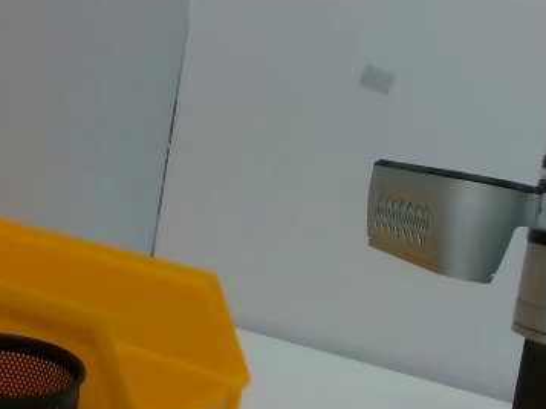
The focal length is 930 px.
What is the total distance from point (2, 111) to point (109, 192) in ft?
0.625

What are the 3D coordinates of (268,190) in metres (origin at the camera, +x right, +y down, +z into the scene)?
(-0.004, -0.014, 0.911)

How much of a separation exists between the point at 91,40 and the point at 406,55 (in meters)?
0.288

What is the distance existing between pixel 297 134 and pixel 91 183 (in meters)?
0.208

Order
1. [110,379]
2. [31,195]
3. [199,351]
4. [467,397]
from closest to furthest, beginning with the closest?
[110,379] → [199,351] → [31,195] → [467,397]

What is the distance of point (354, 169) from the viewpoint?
2.899ft

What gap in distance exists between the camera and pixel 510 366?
2.795 feet

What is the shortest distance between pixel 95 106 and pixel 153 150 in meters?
0.131

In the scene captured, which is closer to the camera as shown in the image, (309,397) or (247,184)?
(309,397)

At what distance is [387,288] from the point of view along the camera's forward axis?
882mm

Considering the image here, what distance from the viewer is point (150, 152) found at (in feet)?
2.988

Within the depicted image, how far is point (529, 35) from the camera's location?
827 millimetres

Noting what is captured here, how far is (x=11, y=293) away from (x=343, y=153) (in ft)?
1.524

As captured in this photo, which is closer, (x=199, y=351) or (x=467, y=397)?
(x=199, y=351)

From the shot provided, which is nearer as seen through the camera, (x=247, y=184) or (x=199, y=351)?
(x=199, y=351)

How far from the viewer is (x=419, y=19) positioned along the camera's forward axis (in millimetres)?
854

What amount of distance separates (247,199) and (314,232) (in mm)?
75

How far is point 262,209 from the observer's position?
0.914 metres

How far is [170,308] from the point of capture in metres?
0.590

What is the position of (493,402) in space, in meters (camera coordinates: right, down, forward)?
(0.192, 0.173, 0.827)

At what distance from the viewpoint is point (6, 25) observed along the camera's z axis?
65.9cm

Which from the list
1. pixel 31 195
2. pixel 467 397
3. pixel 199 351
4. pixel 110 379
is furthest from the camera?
pixel 467 397

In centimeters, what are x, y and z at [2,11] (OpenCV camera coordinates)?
(-19.0, -13.6, 65.0)
